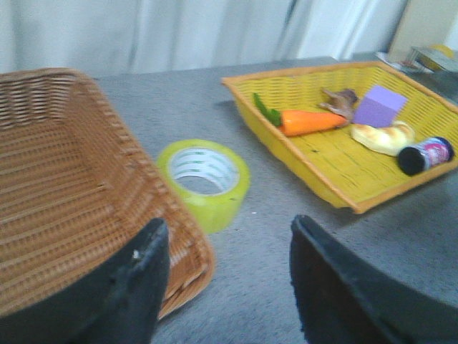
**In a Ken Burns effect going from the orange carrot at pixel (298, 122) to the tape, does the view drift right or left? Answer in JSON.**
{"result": "left"}

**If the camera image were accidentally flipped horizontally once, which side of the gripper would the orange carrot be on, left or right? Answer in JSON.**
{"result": "left"}

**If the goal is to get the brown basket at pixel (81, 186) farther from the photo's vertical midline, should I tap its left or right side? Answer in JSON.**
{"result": "right"}

